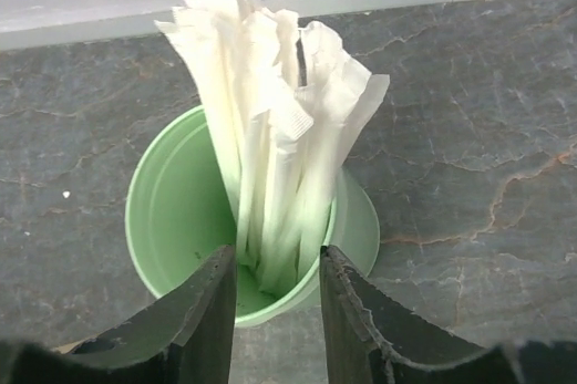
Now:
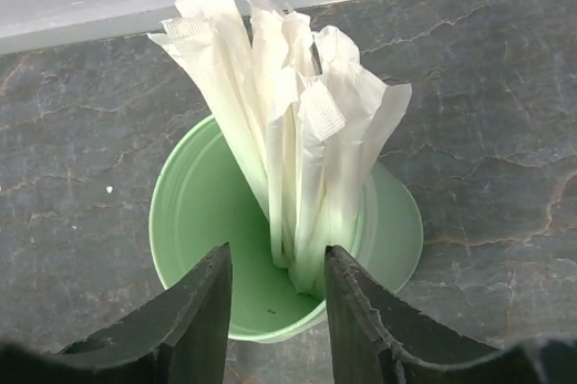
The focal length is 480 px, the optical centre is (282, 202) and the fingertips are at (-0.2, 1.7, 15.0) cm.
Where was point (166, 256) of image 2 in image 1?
[143, 256]
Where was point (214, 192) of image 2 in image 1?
[184, 191]
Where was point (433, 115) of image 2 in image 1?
[388, 123]
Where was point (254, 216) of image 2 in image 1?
[218, 216]
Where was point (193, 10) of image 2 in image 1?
[199, 4]
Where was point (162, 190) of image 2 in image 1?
[137, 189]
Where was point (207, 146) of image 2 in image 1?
[180, 145]
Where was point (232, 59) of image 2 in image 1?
[225, 54]
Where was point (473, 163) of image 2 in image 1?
[425, 167]
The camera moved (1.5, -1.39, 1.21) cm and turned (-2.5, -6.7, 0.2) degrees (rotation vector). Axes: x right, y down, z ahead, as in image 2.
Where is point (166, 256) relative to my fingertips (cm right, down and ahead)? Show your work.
In image 1: (143, 256)
Lens distortion: small
With the camera's turn undone = (143, 256) rotated by (2.5, 6.7, -0.2) degrees = (203, 234)
Disparity in x = 203 − 166 = 37 px
Pixels from centre = 203 − 282 = -79 px
Depth = (focal length × move right − pixels from centre × move ahead) ÷ disparity = (480 × 1.5 − (-79) × 1.21) ÷ 37 = (720 − (-95.59)) ÷ 37 = 815.59 ÷ 37 = 22.0 cm
Right of the camera = (x − centre x) × depth ÷ focal length = (166 − 282) × 22.0 ÷ 480 = -5.3 cm
Down from the camera = (y − centre y) × depth ÷ focal length = (256 − 202) × 22.0 ÷ 480 = 2.5 cm
From the fingertips = (right, down, depth) − fingertips = (-5.3, 2.5, 22.0) − (-0.2, 1.7, 15.0) = (-5.1, 0.8, 7.0) cm
If I closed now, would that point be between the fingertips? no
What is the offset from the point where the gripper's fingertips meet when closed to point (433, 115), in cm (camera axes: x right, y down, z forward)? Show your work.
In image 1: (388, 123)
Lens distortion: small, but the parallax is too slight for a reliable depth
Depth by eye ≈ 33.3 cm
Right of the camera = (x − centre x) × depth ÷ focal length = (433 − 282) × 33.3 ÷ 480 = 10.5 cm
Down from the camera = (y − centre y) × depth ÷ focal length = (115 − 202) × 33.3 ÷ 480 = -6.0 cm
From the fingertips = (right, down, depth) − fingertips = (10.5, -6.0, 33.3) − (-0.2, 1.7, 15.0) = (10.7, -7.7, 18.3) cm
If I closed now, would that point be between the fingertips? no
